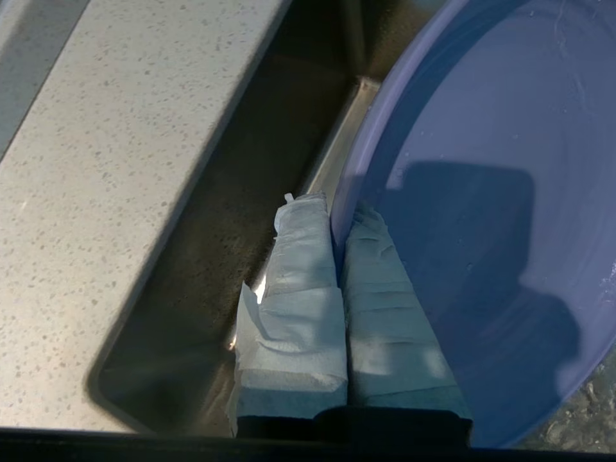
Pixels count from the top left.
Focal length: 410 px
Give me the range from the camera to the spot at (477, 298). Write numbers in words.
eighteen centimetres
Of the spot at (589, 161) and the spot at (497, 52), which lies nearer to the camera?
the spot at (497, 52)
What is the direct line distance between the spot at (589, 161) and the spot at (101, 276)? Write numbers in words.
thirty centimetres
